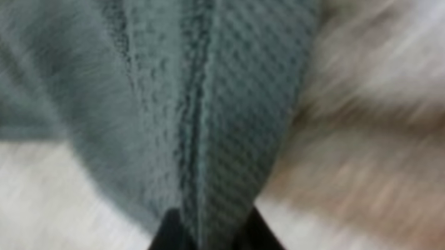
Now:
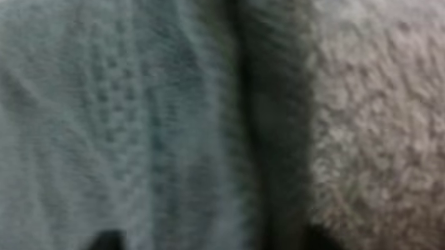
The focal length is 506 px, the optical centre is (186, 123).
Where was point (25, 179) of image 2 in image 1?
out of view
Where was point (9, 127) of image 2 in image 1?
out of view
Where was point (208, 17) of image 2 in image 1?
out of view
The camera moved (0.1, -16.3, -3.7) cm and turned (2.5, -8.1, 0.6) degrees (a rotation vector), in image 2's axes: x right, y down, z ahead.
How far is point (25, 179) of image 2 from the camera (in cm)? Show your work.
Same point in image 1: out of view, so can't triangulate
Estimated depth ≈ 22.2 cm
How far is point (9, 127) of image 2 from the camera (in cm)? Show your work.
Same point in image 1: out of view, so can't triangulate
Estimated depth ≈ 22.4 cm
